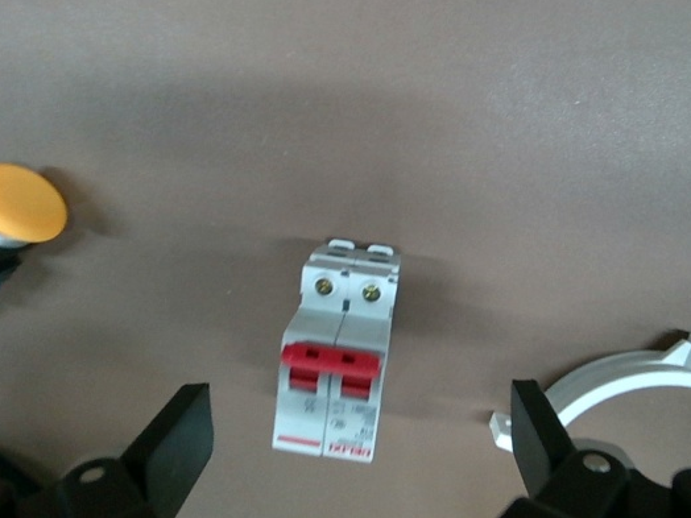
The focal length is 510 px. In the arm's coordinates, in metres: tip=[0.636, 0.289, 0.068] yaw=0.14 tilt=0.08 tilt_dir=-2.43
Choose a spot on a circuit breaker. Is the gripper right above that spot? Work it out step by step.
Circuit breaker: at (339, 352)
Spot straight below the gripper: (363, 382)
Error right in the image ≈ -0.008 m
Error up in the image ≈ 0.011 m
Image right, in the arm's axes = (cos(yaw), sin(yaw)) = (cos(0.14), sin(0.14)) = (0.990, 0.140)
Image up, in the arm's axes = (-sin(yaw), cos(yaw)) = (-0.140, 0.990)
Move = error right × image right + error up × image up = -0.008 × (0.990, 0.140) + 0.011 × (-0.140, 0.990) = (-0.009, 0.010) m
Goal = tip + move = (0.636, 0.289) + (-0.009, 0.010) = (0.627, 0.299) m
Length of the move = √((-0.009)² + 0.010²) = 0.013 m
Lined up (within 0.02 m)? 0.013 < 0.02, so yes
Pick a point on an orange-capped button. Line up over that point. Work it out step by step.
Orange-capped button: at (16, 206)
Spot straight below the gripper: (363, 382)
Error right in the image ≈ -0.151 m
Error up in the image ≈ 0.053 m
Image right, in the arm's axes = (cos(yaw), sin(yaw)) = (cos(0.14), sin(0.14)) = (0.990, 0.140)
Image up, in the arm's axes = (-sin(yaw), cos(yaw)) = (-0.140, 0.990)
Move = error right × image right + error up × image up = -0.151 × (0.990, 0.140) + 0.053 × (-0.140, 0.990) = (-0.157, 0.031) m
Goal = tip + move = (0.636, 0.289) + (-0.157, 0.031) = (0.479, 0.320) m
Length of the move = √((-0.157)² + 0.031²) = 0.160 m
Lined up before moving (within 0.02 m)? 0.160 ≥ 0.02, so no
